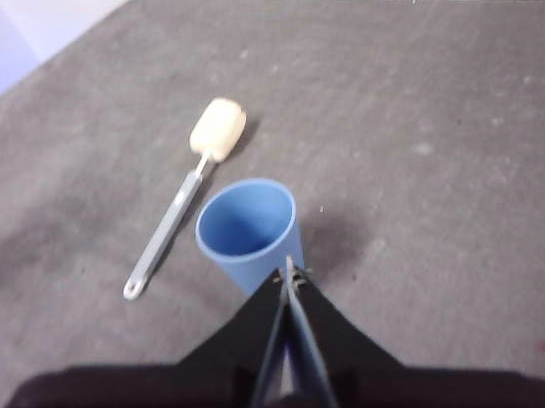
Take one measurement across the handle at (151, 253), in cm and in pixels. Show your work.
Real size ≈ 16.5 cm
Opposite edges: (127, 298), (196, 172)
Apparent size = sqrt((196 - 127)^2 + (298 - 172)^2) = 144 px
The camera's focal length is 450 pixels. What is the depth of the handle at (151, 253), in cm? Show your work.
Depth = focal length * real size / apparent size = 450 * 16.5 / 144 = 51.6 cm
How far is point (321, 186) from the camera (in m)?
0.505
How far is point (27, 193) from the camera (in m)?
0.613
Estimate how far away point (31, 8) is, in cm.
129.1
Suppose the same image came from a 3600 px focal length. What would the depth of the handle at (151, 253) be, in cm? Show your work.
Depth = focal length * real size / apparent size = 3600 * 16.5 / 144 = 412.5 cm
